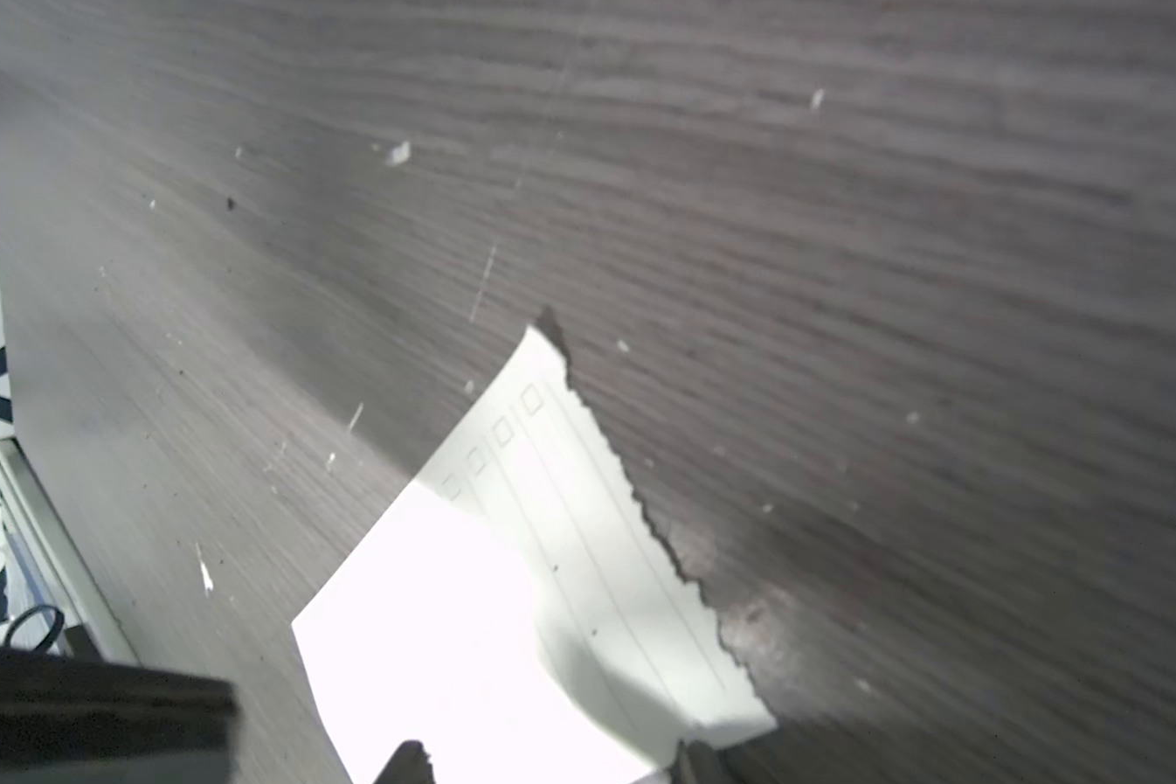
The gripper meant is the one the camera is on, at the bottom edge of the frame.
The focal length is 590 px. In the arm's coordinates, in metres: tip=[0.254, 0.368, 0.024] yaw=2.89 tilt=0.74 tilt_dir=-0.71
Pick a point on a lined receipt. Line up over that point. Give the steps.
Lined receipt: at (511, 636)
Where the gripper would land: (622, 728)
Offset right in the picture ≈ -0.027 m
Offset up in the picture ≈ 0.008 m
Picture right, in the arm's axes = (cos(yaw), sin(yaw)) = (cos(2.89), sin(2.89)) = (-0.969, 0.249)
Picture up, in the arm's axes = (-sin(yaw), cos(yaw)) = (-0.249, -0.969)
Move = offset right × picture right + offset up × picture up = -0.027 × (-0.969, 0.249) + 0.008 × (-0.249, -0.969) = (0.024, -0.014) m
New position = tip + move = (0.254, 0.368) + (0.024, -0.014) = (0.278, 0.354) m
Length of the move = √(0.024² + (-0.014)²) = 0.028 m
Already lined up (within 0.02 m)? 0.028 ≥ 0.02, so no
